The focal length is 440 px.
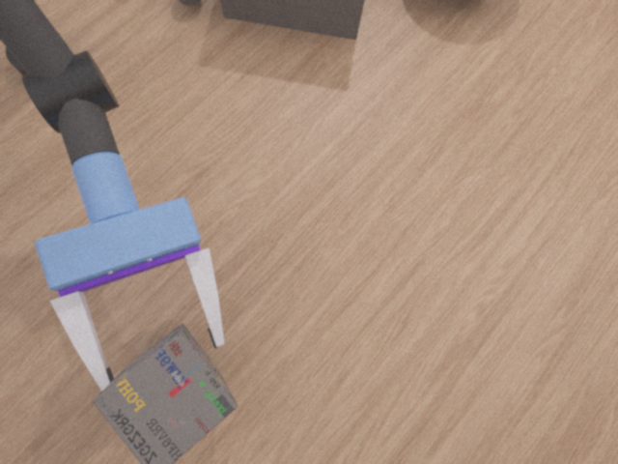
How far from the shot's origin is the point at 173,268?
54.6 centimetres

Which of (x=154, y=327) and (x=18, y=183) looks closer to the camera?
(x=154, y=327)

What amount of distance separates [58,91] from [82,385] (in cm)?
32.3

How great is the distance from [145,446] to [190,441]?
0.100 feet

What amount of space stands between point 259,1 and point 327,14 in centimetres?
9.7

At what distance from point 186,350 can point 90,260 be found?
127mm

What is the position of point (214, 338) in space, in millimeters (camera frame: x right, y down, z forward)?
(-89, 100, 414)

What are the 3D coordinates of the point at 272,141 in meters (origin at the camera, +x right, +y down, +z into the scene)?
(-0.049, -0.123, 0.600)

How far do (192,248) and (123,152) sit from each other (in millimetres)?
251

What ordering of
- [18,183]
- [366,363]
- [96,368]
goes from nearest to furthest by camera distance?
1. [96,368]
2. [366,363]
3. [18,183]

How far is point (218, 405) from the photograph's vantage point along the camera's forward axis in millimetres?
323

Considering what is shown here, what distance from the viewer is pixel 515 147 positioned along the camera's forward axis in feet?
2.012

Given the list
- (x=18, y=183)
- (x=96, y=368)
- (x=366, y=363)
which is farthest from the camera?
(x=18, y=183)

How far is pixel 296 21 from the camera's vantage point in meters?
0.637

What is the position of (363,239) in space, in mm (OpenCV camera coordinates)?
(70, 9, 567)

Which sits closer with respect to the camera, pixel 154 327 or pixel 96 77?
pixel 96 77

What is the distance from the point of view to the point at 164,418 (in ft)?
1.023

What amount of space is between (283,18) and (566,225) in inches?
19.10

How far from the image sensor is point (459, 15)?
672 mm

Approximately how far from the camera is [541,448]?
1.661 feet

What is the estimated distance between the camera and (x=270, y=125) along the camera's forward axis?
607 millimetres

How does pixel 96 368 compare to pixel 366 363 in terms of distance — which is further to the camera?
pixel 366 363

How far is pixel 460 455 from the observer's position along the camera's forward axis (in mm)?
501
